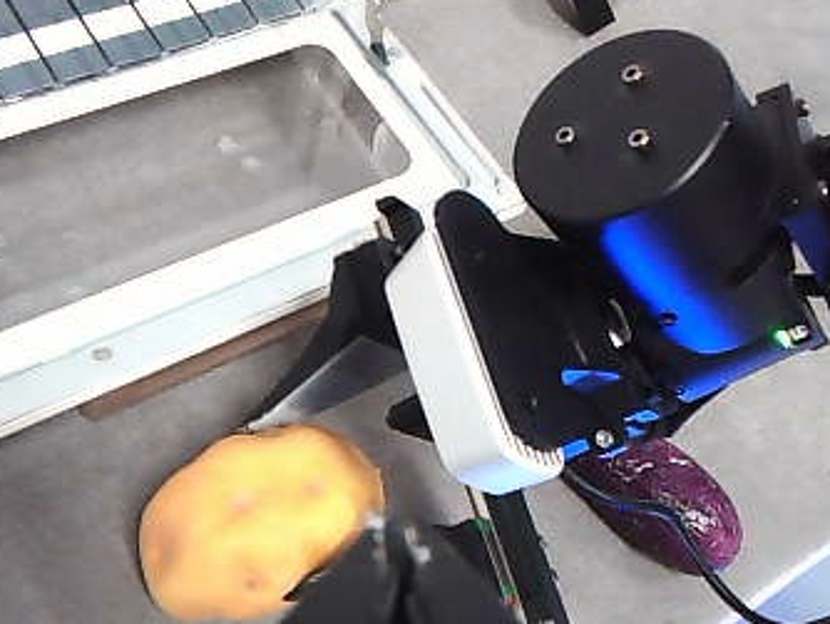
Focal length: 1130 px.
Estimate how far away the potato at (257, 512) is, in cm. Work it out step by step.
Real size ≈ 9.0 cm
Endpoints: (163, 607), (337, 433)
Size in pixels = √((337 − 163)² + (607 − 433)²) = 246 px
Depth = focal length × real size ÷ size in pixels = 1130 × 9.0 ÷ 246 = 41.3 cm
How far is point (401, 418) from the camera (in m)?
0.402
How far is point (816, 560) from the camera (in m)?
0.503
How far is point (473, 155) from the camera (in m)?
0.531
